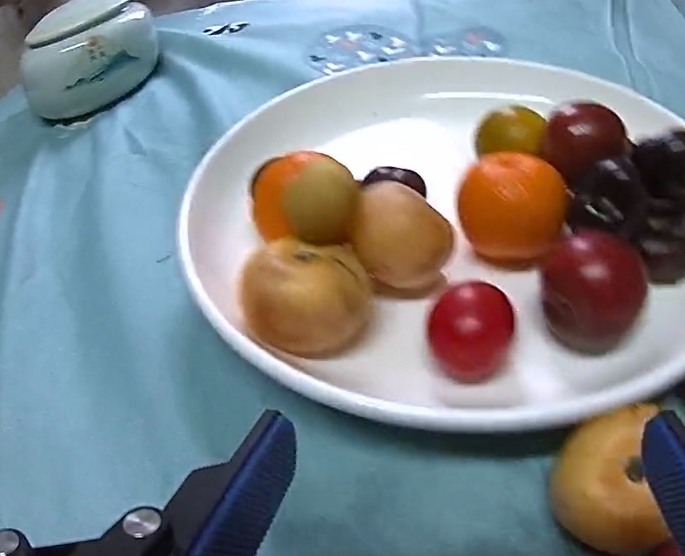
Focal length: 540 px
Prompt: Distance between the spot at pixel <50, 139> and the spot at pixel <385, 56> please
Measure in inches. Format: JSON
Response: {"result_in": 11.2}

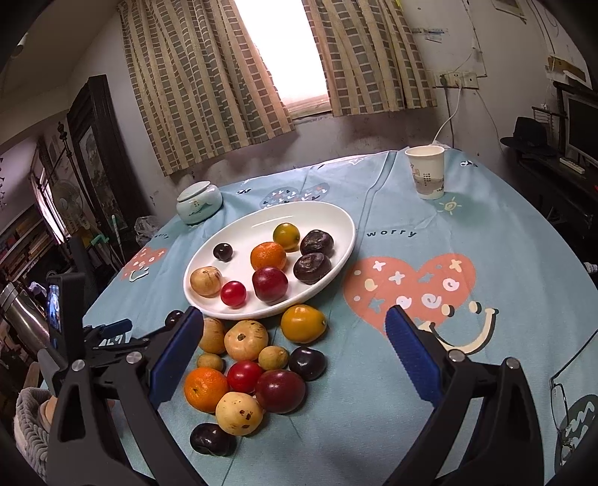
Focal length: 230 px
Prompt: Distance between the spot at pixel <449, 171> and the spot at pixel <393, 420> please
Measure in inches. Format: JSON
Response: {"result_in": 18.3}

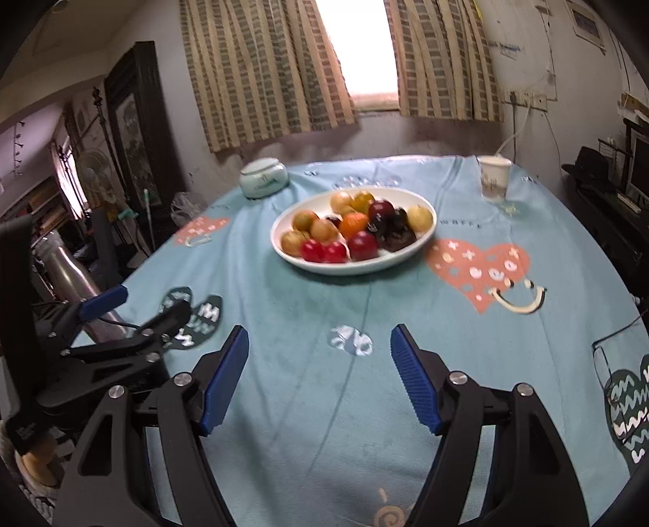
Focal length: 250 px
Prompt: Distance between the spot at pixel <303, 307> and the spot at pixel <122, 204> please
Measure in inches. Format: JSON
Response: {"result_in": 89.3}

